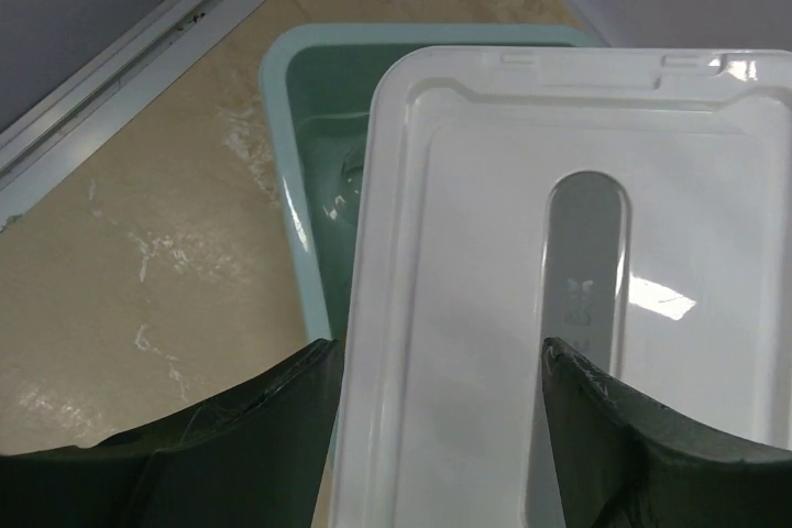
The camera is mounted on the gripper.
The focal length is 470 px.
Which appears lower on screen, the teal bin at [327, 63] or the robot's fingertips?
The robot's fingertips are lower in the picture.
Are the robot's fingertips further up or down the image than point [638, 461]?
In the image, the robot's fingertips appear further up.
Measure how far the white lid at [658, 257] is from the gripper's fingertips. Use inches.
Estimated at 3.7 inches.
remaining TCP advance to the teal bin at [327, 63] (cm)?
18.6 centimetres forward.
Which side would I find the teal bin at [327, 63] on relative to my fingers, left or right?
Left!
